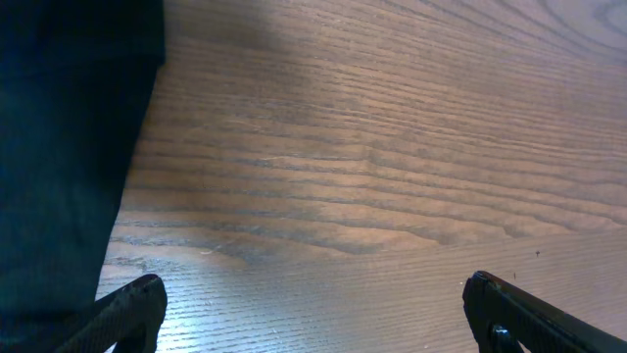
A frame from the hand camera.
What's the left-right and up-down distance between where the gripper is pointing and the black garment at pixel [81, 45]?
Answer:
0.126 meters to the left, then 0.061 meters up
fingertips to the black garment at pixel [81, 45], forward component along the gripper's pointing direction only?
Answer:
0.113 meters
